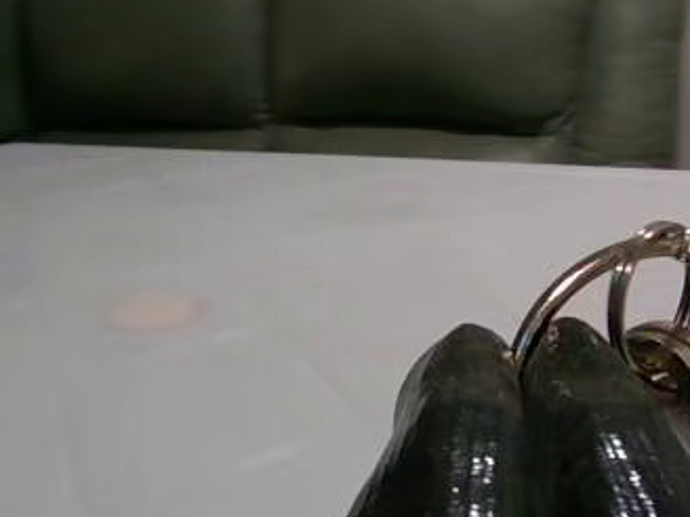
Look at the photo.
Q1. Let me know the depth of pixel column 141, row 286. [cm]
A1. Somewhere near 50.2 cm.

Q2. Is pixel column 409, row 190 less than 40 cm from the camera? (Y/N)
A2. N

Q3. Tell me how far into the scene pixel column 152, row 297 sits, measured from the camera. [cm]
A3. 48.4 cm or so.

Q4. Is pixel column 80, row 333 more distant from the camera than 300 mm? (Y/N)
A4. Y

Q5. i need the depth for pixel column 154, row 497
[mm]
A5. I'd estimate 307 mm.

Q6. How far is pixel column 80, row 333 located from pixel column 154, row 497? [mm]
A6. My estimate is 157 mm.

